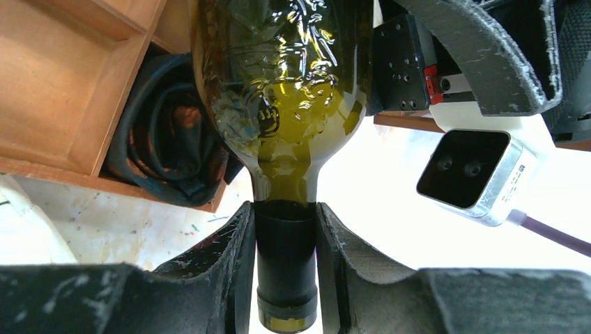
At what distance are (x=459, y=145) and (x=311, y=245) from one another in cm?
11.4

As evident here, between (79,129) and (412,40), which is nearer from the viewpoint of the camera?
(412,40)

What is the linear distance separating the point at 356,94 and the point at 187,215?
0.661 feet

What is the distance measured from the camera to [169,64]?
0.151 metres

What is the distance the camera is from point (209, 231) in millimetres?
285

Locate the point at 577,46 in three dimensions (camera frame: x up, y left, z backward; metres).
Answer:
(0.063, -0.144, -0.153)

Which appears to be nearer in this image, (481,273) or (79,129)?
(481,273)

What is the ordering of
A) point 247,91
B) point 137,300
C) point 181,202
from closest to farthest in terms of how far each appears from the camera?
point 137,300, point 247,91, point 181,202

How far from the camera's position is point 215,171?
197mm

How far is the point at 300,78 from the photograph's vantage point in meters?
0.103

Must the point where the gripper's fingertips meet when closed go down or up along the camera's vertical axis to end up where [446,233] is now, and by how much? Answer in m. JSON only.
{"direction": "down", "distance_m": 0.096}

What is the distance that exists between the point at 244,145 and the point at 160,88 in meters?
0.082

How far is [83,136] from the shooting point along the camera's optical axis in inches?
6.90

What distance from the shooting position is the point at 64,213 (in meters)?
0.192

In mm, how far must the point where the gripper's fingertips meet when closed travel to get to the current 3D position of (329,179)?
280

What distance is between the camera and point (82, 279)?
3.3 centimetres

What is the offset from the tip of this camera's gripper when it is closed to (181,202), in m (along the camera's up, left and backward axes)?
(0.001, 0.063, -0.028)

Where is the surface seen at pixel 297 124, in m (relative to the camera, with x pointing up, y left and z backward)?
(0.016, -0.001, -0.107)

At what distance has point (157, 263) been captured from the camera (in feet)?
0.822

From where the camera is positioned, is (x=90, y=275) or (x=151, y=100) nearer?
(x=90, y=275)

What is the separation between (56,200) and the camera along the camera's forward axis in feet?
0.616

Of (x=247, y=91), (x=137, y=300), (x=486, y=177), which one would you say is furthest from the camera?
(x=486, y=177)

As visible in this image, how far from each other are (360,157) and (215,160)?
12.67 inches

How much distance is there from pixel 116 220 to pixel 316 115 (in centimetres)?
18.6

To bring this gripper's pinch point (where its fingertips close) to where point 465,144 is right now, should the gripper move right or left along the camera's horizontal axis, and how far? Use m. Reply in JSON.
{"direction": "right", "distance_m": 0.094}

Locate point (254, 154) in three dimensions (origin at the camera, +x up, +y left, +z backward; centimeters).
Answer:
(0.6, 1.6, -11.4)

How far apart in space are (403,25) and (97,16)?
6.31 inches
